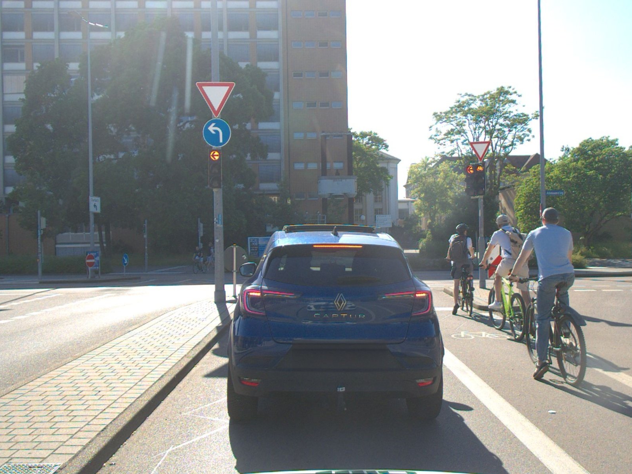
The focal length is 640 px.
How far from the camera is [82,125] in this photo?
49.5m

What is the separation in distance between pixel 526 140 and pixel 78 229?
1829 inches

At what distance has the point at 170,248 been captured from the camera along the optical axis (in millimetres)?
63328

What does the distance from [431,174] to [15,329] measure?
70522 millimetres

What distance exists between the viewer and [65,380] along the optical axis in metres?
6.32

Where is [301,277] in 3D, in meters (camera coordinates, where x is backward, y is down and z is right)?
(-4.91, 0.30, -0.11)

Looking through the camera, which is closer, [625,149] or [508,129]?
[625,149]

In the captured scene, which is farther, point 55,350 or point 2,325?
point 2,325

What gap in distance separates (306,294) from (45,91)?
51.4 metres

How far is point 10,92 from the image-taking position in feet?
258

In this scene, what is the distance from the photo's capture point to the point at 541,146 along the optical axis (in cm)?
2545

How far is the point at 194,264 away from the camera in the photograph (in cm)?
5007

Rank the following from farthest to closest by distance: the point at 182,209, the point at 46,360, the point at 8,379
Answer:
1. the point at 182,209
2. the point at 46,360
3. the point at 8,379

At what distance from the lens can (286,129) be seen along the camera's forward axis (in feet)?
261

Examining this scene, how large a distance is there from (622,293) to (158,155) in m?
40.8

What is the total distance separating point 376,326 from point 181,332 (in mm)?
5190

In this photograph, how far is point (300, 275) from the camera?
4988mm

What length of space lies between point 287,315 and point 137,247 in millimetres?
64167

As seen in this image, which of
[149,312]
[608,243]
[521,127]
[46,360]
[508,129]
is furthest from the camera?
[521,127]

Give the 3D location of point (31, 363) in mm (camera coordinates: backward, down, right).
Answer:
(-7989, 1493, -3518)

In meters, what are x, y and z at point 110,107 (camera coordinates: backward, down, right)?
(-50.26, -9.68, -16.07)

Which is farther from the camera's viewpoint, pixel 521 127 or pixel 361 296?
pixel 521 127

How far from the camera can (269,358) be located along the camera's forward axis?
4787 mm
